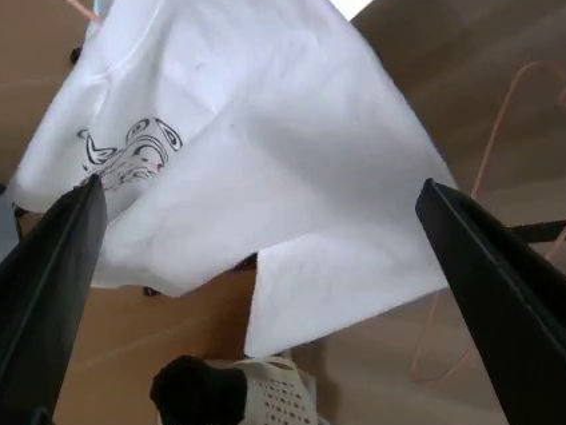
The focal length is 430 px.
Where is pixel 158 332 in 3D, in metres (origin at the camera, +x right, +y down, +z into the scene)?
(-0.356, 0.341, 1.187)

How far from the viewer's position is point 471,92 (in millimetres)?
465

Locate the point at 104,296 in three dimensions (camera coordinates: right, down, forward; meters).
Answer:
(-0.495, 0.232, 1.141)

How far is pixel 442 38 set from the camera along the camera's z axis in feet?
1.610

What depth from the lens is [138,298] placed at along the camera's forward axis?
3.883 ft

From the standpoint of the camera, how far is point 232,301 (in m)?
1.321

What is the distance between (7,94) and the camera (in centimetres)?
109.7

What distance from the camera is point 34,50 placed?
3.776ft

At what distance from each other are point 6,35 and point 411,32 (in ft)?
3.735

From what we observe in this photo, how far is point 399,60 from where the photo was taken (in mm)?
548

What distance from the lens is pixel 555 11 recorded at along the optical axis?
0.387m

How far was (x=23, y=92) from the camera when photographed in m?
1.118

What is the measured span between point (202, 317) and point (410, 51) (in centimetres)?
96.6

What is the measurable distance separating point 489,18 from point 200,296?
104.6 cm

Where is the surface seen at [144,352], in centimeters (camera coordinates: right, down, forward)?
(-38.6, 39.1, 115.9)

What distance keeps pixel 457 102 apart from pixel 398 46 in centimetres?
11.7

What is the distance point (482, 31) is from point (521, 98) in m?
0.082
